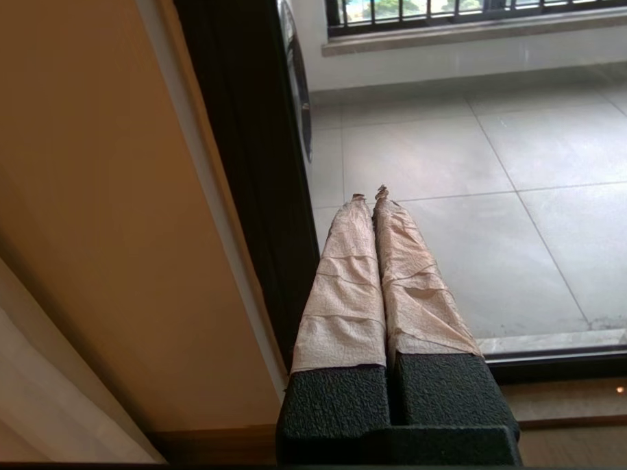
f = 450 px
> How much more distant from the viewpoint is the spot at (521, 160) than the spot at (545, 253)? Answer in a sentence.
The range offset of the spot at (521, 160) beyond the spot at (545, 253) is 1.0 ft.
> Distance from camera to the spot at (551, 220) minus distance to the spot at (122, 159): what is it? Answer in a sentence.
The spot at (551, 220) is farther from the camera than the spot at (122, 159) by 2.8 ft.
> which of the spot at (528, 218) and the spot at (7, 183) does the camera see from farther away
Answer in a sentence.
Of the spot at (528, 218) and the spot at (7, 183), the more remote from the camera is the spot at (528, 218).
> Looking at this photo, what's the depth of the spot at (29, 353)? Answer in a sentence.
Looking through the camera, the spot at (29, 353) is about 1.8 ft away.
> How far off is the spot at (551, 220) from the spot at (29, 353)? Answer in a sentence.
The actual distance between the spot at (29, 353) and the spot at (551, 220) is close to 4.4 ft.
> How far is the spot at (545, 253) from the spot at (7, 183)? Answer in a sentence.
From the spot at (545, 253) to the spot at (7, 183) it is 4.1 ft.
